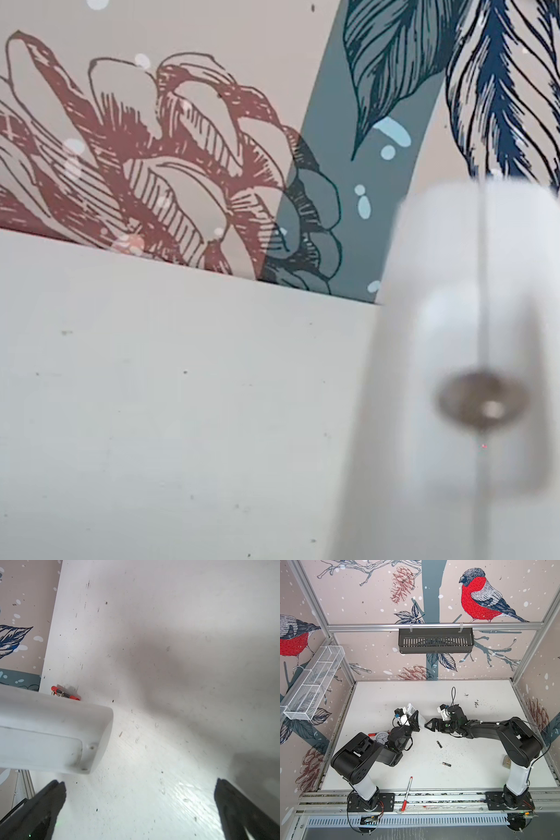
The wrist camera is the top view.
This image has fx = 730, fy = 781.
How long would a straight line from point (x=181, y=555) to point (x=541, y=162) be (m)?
0.371 meters

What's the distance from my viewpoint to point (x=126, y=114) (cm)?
48.8 centimeters

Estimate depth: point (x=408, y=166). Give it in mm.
524 millimeters

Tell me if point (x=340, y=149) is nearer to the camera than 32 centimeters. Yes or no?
no

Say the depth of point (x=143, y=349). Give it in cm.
41.1 centimeters

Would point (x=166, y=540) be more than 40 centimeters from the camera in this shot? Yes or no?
no

